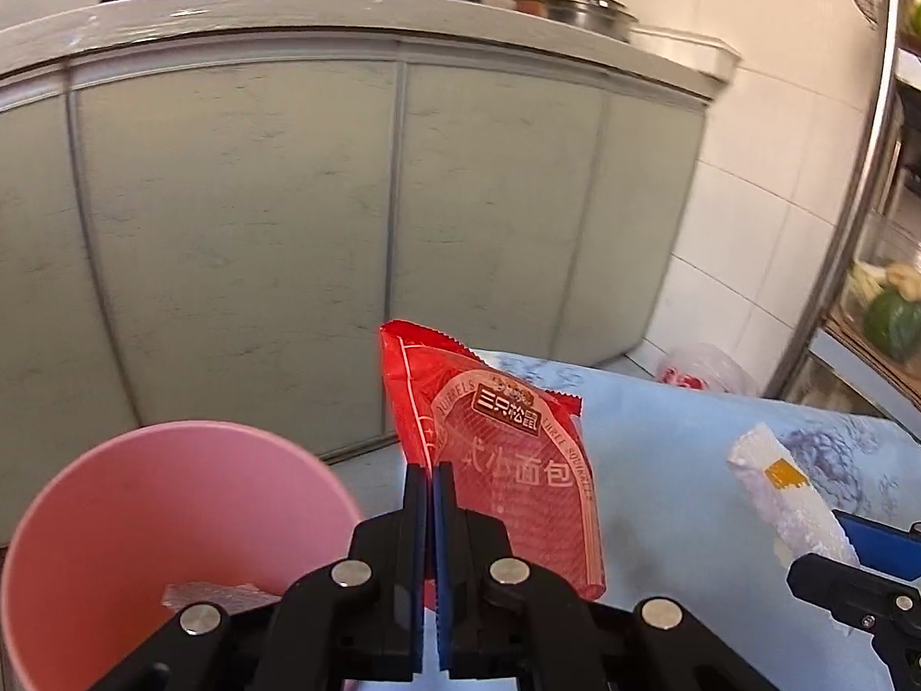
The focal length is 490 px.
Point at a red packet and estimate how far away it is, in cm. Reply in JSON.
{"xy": [510, 438], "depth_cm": 15.1}
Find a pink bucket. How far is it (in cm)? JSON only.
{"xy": [173, 502], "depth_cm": 30.8}
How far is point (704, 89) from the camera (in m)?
0.82
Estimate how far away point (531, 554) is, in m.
0.13
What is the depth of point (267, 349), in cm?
65.9
